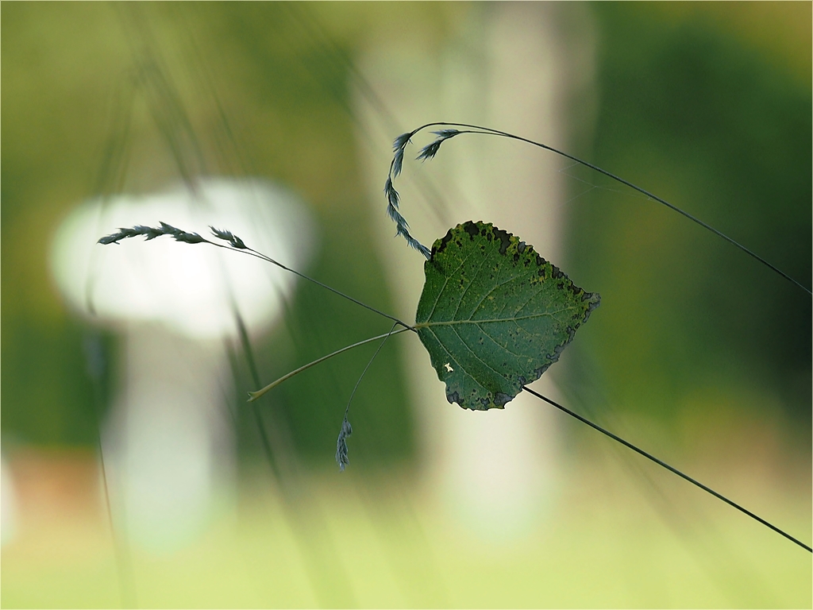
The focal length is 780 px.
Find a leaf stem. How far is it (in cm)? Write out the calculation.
Position in the image: (320, 360)
Edge pixels: (248, 395), (410, 327)
Apparent size = √((410 − 248)² + (395 − 327)²) = 176 px
Actual size ≈ 4.7 cm
Distance from the camera = focal length × actual size ÷ apparent size = 780 × 4.7 ÷ 176 = 20.8 cm
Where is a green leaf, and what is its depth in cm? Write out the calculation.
Position in the image: (495, 314)
Edge pixels: (491, 225), (496, 407)
Apparent size = √((496 − 491)² + (407 − 225)²) = 182 px
Actual size ≈ 5.5 cm
Distance from the camera = focal length × actual size ÷ apparent size = 780 × 5.5 ÷ 182 = 23.6 cm
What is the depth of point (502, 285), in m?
0.239
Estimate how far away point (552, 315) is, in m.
0.234
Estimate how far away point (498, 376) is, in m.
0.232
